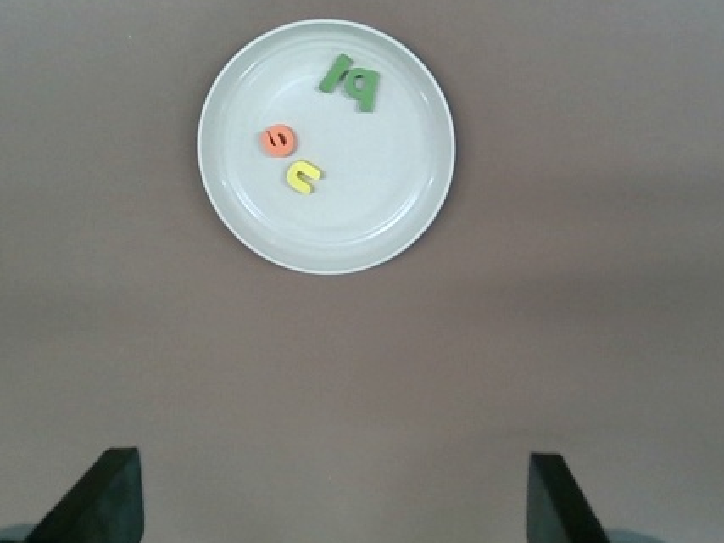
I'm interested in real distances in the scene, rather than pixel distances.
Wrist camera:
How far is pixel (56,414) located from pixel (562,250)? No need to be exact.
around 478 mm
How far is pixel (105,194) located from pixel (526,294)? No need to be exact.
around 365 mm
How far is pixel (82,362) located from pixel (651,72)? No need to be exact.
around 545 mm
Estimate depth: pixel (229,472). No need to be exact.
around 637 mm
